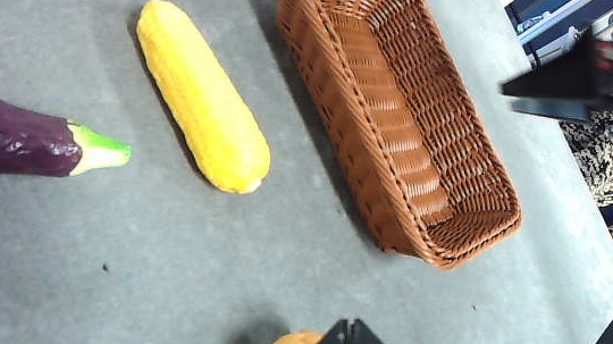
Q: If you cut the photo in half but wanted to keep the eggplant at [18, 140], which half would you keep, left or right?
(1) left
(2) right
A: (1) left
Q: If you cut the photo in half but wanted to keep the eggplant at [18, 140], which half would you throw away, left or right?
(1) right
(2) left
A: (1) right
